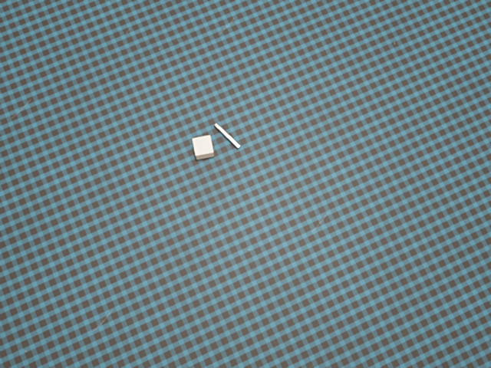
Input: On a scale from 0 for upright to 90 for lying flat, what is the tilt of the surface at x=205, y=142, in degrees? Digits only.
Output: 90
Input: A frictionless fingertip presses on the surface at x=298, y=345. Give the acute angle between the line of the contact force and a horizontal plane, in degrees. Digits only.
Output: 90
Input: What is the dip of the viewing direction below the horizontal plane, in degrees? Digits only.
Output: 80
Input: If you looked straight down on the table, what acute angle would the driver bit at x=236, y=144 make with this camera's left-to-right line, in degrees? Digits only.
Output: 44
